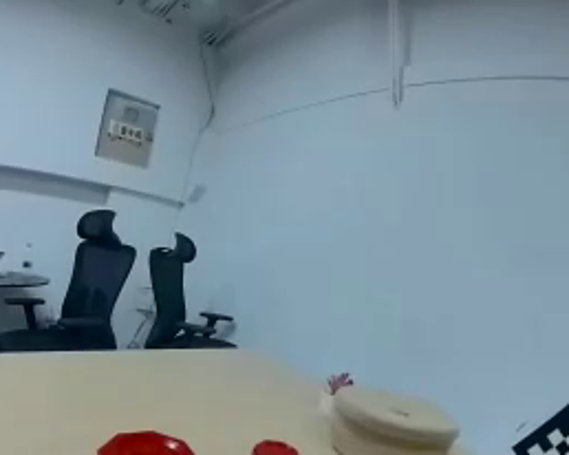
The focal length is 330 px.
**How far is the spot at column 3, row 210 from me, looking through this camera?
(A) 4.1 ft
(B) 2.6 ft
(C) 6.5 ft
(D) 1.6 ft**
(C)

**How far into the scene is the spot at column 129, row 76, counting from the camera?
(A) 12.9 ft
(B) 8.6 ft**
(B)

**I need to know: is the spot at column 323, row 168 nearer the camera than the spot at column 31, row 312 is?
(A) Yes
(B) No**
(B)

**Work out how far the spot at column 239, row 376 is from the spot at column 338, row 442.
(A) 1.1 ft
(B) 0.6 ft
(C) 0.2 ft
(D) 0.4 ft**
(A)

**Which is nearest the camera out of the spot at column 239, row 376 and the spot at column 338, row 442?
(A) the spot at column 338, row 442
(B) the spot at column 239, row 376**
(A)

**the depth at the spot at column 519, row 405?
(A) 0.8 ft
(B) 3.7 ft
(C) 1.8 ft**
(B)

